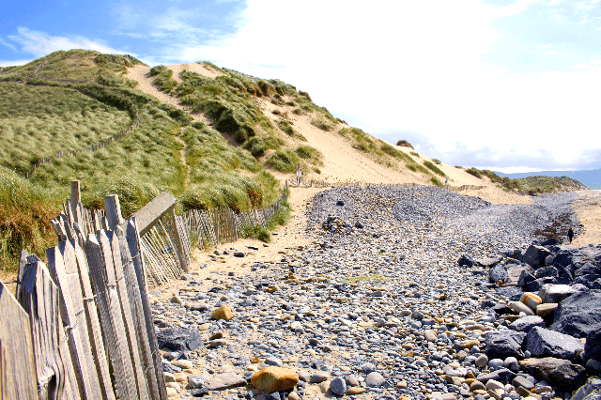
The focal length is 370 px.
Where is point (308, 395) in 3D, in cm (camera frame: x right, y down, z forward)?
(8, 207, 387)

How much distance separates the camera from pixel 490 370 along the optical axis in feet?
14.6

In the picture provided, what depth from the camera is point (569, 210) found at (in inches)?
1134

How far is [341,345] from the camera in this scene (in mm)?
5129

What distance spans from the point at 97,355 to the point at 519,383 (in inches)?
166

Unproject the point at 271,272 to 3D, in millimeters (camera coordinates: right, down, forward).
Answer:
(-693, 1760, 8852)

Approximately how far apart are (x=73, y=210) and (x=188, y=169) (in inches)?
843

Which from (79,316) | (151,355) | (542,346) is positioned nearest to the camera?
(79,316)

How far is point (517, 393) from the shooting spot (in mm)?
3918

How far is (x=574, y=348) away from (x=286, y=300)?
4.34m

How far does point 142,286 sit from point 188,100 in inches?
1800

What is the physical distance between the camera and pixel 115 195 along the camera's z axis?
320cm

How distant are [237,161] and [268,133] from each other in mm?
10550

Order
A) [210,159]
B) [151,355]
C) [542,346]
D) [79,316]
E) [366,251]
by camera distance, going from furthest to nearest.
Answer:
[210,159] → [366,251] → [542,346] → [151,355] → [79,316]

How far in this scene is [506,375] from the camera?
4219mm

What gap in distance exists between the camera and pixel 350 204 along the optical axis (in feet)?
70.4

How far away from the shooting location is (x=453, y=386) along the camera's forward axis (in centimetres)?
415

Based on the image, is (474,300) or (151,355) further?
(474,300)

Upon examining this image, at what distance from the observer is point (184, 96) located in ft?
153

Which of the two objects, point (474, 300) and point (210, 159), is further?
point (210, 159)

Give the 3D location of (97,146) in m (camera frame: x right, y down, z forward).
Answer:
(-14.65, -3.89, 26.38)

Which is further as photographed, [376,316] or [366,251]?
[366,251]

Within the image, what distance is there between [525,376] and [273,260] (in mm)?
6827
